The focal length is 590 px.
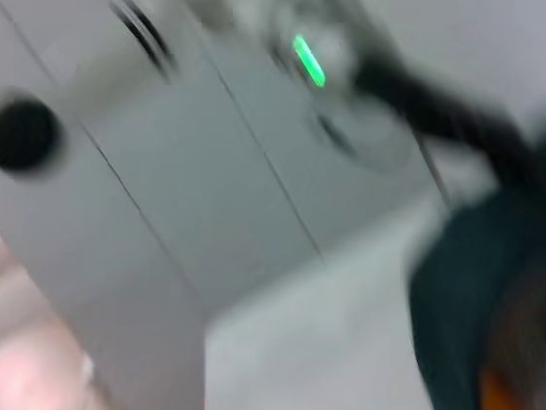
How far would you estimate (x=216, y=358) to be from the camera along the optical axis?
82.6cm

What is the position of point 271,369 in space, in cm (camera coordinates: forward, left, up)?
(73.8, 0.2, -20.3)

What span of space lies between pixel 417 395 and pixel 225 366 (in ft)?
0.972

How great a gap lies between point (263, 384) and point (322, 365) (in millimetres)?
78

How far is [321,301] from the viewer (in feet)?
2.694

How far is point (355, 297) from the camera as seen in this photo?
78.8 centimetres

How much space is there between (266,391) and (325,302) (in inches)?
6.29

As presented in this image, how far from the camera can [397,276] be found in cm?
78.9

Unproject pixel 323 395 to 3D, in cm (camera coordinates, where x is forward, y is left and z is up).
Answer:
(65.0, -5.5, -20.7)

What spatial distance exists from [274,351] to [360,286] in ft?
0.481

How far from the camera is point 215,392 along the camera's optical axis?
2.475 feet

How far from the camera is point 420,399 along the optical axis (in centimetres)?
57.7

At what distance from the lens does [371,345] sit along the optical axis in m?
0.686

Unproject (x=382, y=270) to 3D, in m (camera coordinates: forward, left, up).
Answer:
(0.818, -0.150, -0.090)

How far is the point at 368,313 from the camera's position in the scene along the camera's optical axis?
74.6 centimetres

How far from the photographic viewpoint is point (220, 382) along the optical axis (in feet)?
2.525
